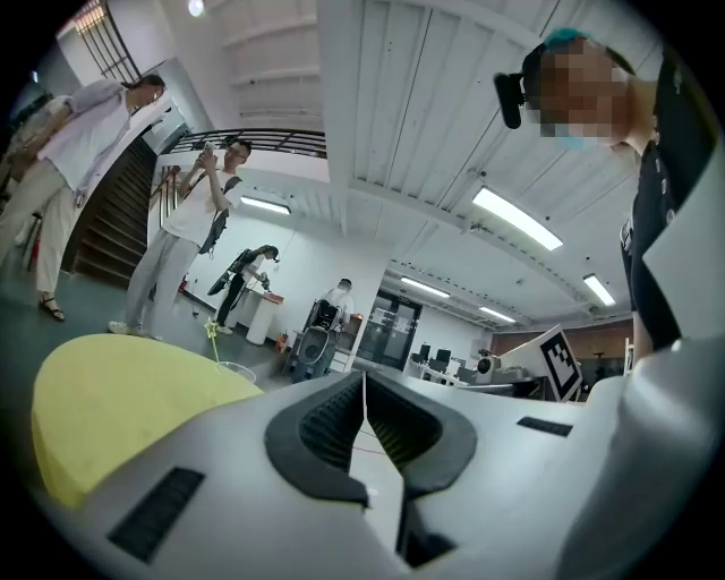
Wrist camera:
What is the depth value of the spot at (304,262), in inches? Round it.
~120 in
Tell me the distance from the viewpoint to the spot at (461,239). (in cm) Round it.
~240 cm
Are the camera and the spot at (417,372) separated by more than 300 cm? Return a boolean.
true
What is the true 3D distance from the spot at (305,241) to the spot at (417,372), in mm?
~4294 mm
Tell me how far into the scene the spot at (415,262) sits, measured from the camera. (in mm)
~3585 mm
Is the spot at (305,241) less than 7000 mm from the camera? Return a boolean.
true
